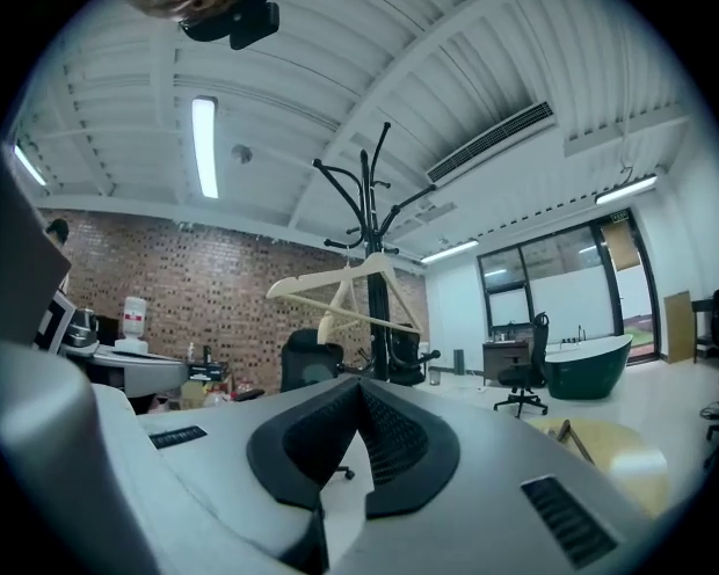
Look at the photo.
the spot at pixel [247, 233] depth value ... 257.3 cm.
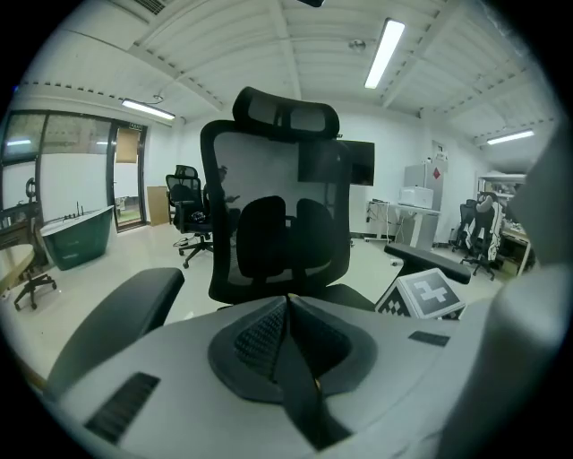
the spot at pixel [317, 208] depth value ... 43.7 cm.
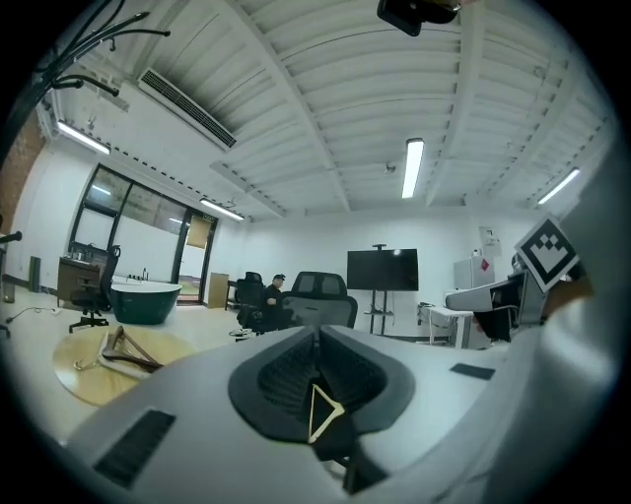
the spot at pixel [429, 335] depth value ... 230.9 cm.
